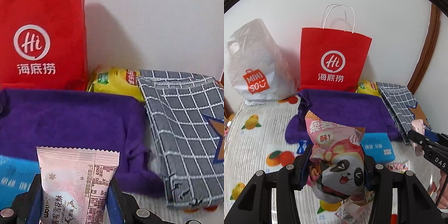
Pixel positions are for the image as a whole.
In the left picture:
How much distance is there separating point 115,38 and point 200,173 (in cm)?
38.4

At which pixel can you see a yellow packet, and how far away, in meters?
[115,79], 0.437 meters

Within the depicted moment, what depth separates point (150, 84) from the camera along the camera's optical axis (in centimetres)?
40.5

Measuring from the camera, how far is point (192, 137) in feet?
1.103

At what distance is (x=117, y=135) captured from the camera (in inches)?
13.56

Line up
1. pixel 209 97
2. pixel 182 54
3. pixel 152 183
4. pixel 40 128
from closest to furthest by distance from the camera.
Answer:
1. pixel 152 183
2. pixel 40 128
3. pixel 209 97
4. pixel 182 54

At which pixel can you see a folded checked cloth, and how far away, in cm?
[196,134], 34.7 cm

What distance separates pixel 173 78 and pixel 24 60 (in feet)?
1.203

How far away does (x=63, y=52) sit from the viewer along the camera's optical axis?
1.149ft

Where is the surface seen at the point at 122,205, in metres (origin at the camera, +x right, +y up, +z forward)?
(0.007, -0.046, 0.079)

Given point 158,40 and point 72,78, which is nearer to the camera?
point 72,78

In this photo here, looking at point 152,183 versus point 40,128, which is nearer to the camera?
point 152,183

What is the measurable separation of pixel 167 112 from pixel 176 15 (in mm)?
282

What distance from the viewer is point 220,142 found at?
0.338m

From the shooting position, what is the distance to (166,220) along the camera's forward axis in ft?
0.749

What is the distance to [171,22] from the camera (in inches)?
17.13

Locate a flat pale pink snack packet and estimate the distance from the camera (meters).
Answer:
[74,198], 0.091 meters

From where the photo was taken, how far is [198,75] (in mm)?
458

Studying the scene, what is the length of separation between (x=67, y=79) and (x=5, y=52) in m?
0.161

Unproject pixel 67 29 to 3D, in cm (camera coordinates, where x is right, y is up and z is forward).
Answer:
(-8.0, 16.5, 31.7)
